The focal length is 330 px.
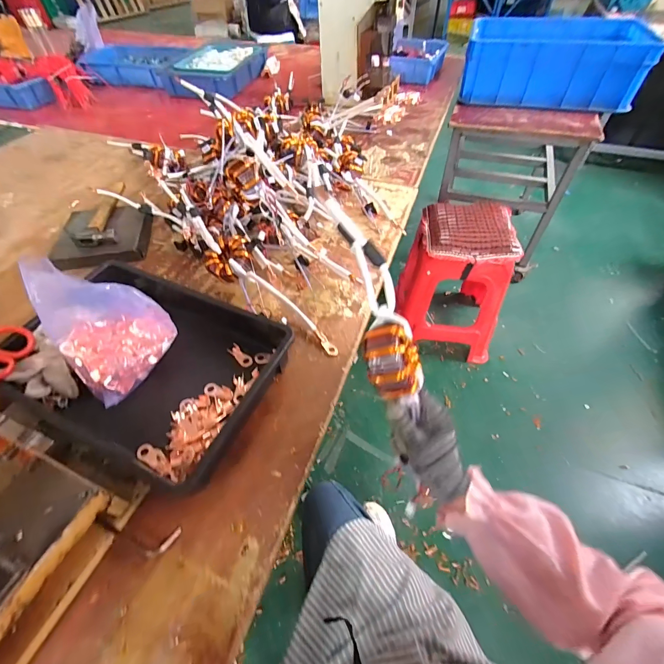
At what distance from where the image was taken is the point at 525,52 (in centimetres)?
111.8

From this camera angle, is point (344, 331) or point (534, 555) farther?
point (344, 331)

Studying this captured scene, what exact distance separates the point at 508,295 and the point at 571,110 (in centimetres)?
69.1

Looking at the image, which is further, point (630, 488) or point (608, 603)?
point (630, 488)

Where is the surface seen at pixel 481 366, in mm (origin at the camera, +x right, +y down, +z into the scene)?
(561, 131, 1248)

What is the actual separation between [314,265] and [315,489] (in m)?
0.433

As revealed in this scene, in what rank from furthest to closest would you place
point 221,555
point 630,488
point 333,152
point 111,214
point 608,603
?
point 630,488
point 333,152
point 111,214
point 221,555
point 608,603

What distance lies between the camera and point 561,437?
3.441 feet

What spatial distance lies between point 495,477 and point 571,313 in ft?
2.558

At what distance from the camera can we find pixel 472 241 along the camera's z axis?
996mm

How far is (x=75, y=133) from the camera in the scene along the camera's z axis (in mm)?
981

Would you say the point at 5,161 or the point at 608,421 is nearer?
the point at 5,161

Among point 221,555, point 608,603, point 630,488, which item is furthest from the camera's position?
point 630,488

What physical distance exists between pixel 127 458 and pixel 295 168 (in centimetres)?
63.0

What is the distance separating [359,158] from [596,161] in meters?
2.201

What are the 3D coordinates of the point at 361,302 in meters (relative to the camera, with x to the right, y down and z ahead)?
(0.053, -0.052, 0.590)

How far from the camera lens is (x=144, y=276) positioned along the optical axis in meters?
0.576

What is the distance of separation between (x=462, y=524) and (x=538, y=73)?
4.842 ft

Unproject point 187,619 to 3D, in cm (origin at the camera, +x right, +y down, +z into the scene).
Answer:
(-14.5, 28.8, 33.3)

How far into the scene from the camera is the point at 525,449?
3.533 ft

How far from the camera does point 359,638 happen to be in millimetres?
437

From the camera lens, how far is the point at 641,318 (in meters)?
1.288

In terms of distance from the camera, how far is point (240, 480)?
41.3cm
